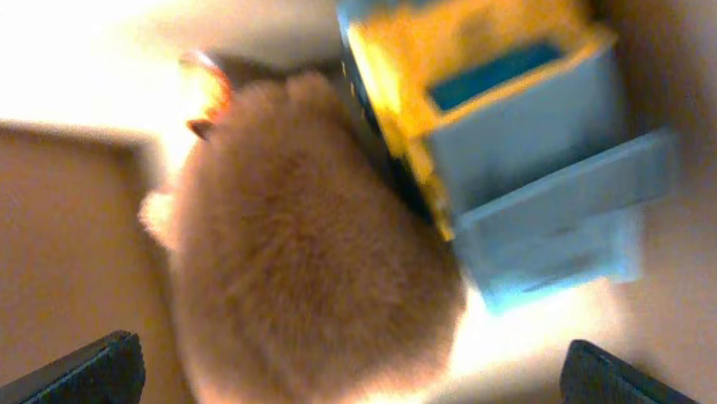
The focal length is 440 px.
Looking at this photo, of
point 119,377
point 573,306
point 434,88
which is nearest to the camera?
point 119,377

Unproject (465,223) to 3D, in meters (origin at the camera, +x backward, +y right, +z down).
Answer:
(-0.097, 0.023, 0.005)

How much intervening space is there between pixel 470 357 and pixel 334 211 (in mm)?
99

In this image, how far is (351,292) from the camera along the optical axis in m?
0.112

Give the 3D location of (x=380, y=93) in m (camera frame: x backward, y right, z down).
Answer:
(-0.114, 0.006, -0.028)

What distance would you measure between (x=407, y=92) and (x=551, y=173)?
3.7cm

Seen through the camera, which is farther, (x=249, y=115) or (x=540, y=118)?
(x=249, y=115)

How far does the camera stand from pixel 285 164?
0.385ft

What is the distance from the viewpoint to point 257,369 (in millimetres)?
109

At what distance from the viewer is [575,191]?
9.4 centimetres

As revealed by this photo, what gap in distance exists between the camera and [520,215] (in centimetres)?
9.6

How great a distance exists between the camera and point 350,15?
0.114m

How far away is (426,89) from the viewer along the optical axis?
10.3cm

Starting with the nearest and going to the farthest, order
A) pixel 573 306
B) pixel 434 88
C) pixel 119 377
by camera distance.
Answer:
pixel 119 377, pixel 434 88, pixel 573 306

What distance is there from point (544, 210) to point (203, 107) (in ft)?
0.331

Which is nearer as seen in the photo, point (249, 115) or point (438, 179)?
point (438, 179)

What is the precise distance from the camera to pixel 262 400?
0.109m

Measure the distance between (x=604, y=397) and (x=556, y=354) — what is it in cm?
9.6

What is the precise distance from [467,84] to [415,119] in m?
0.014

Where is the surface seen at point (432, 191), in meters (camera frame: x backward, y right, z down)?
(-0.109, 0.018, -0.003)

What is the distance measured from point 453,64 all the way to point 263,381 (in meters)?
0.090

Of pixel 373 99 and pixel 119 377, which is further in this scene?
pixel 373 99

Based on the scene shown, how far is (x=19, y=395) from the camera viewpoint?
64mm
